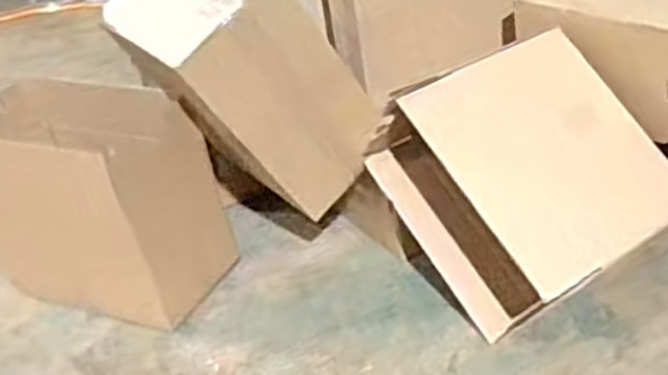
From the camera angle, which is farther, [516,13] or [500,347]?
[516,13]

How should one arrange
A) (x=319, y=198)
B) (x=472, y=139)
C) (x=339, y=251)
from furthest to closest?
(x=339, y=251) → (x=319, y=198) → (x=472, y=139)

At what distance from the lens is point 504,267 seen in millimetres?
1158

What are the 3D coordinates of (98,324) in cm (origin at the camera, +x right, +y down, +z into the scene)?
(-35.6, 20.9, 133.5)

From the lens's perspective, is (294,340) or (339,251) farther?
(339,251)

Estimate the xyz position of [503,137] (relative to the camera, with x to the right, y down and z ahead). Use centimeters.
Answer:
(23.7, -6.9, 113.6)

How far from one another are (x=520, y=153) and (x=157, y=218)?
552 mm

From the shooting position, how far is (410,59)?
1.348 meters

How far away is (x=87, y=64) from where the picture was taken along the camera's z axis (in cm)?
250.9

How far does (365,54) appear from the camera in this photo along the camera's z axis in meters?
1.339

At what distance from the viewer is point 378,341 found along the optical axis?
1199mm

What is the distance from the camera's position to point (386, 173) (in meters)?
1.214

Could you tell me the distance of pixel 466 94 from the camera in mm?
1121

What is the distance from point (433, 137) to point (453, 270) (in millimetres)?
200

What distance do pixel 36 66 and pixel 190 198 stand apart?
4.132ft

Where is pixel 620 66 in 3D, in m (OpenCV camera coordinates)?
(0.427, -0.180, 1.191)

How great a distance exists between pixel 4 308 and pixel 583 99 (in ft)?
3.191

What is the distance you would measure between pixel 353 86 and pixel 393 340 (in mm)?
371

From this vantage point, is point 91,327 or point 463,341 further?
point 91,327

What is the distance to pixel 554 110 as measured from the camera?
44.98 inches

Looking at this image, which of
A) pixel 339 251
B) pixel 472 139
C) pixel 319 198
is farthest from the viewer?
pixel 339 251

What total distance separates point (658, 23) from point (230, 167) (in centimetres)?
76.2

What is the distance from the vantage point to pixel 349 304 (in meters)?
1.274
